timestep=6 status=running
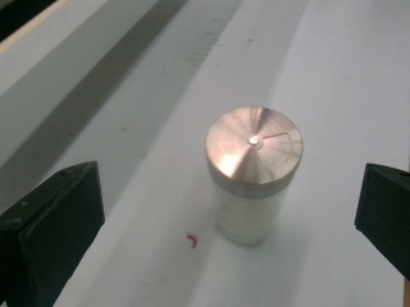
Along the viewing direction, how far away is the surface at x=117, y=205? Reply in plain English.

Its depth is about 28.4 cm.

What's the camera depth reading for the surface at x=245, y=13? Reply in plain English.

Approximately 45.8 cm.

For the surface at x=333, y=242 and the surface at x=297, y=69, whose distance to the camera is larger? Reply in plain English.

The surface at x=297, y=69.

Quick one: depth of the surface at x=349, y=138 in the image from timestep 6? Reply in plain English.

The camera is 31.1 cm from the surface at x=349, y=138 in the image from timestep 6.

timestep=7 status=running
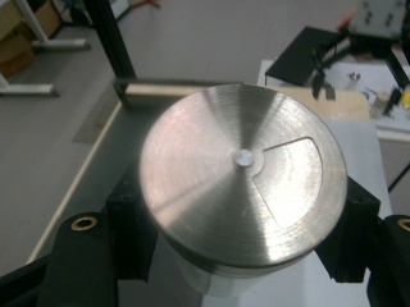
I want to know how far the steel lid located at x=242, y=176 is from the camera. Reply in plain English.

Around 7.3 cm.

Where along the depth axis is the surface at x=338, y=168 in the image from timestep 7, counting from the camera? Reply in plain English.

Approximately 7.5 cm.

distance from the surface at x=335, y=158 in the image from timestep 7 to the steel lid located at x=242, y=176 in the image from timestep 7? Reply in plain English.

Somewhere around 2.6 cm.

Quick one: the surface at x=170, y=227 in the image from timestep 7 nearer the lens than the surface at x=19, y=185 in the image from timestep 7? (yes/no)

yes

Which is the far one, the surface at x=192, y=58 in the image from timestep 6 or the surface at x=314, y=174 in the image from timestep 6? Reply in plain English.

The surface at x=192, y=58 in the image from timestep 6 is farther.

